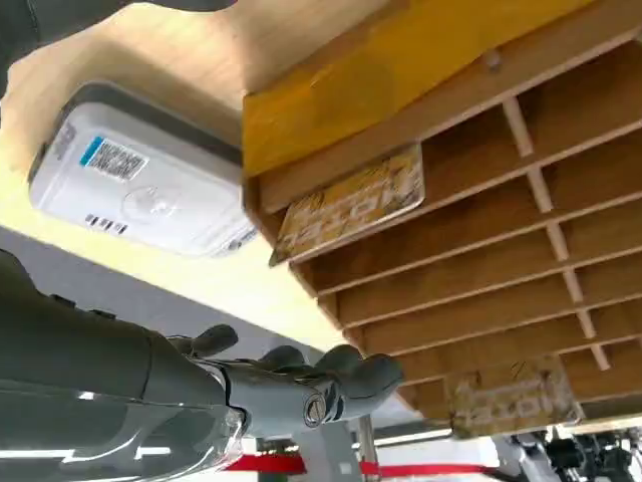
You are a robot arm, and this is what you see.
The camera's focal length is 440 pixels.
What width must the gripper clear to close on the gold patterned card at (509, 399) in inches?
A gripper closing on the gold patterned card at (509, 399) needs an opening of about 1.2 in.
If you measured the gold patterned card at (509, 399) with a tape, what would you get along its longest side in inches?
In the real world, the longest dimension of the gold patterned card at (509, 399) is about 2.1 in.
